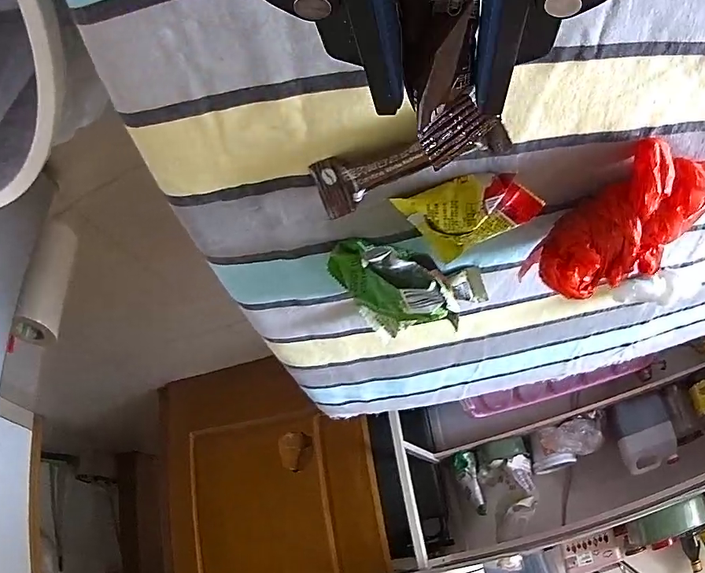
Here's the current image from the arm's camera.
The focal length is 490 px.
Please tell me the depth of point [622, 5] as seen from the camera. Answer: Around 0.14m.
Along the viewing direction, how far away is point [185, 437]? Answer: Around 1.58m.
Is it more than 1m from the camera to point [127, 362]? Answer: Yes.
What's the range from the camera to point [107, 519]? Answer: Around 2.67m.
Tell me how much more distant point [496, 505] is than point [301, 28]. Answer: Around 1.09m.
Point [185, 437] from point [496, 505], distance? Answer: Around 1.04m.
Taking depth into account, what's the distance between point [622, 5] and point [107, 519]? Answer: Around 3.53m.
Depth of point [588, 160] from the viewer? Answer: Around 0.22m.
